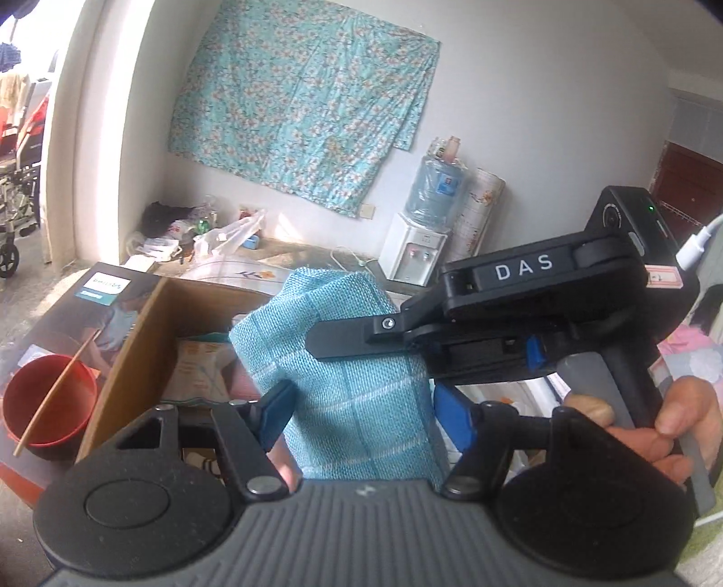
Find out if the spot at <367, 383> is farther than 26 cm from the camera
1) Yes
2) No
2
the spot at <515, 277> or the spot at <360, 309> nearer to camera
1) the spot at <515, 277>
2) the spot at <360, 309>
1
Does the spot at <595, 100> sit beyond the 80 cm mark from the camera?
1) Yes
2) No
1
What depth does the camera see the spot at <374, 382> at?
1) 14 cm
2) 20 cm
1
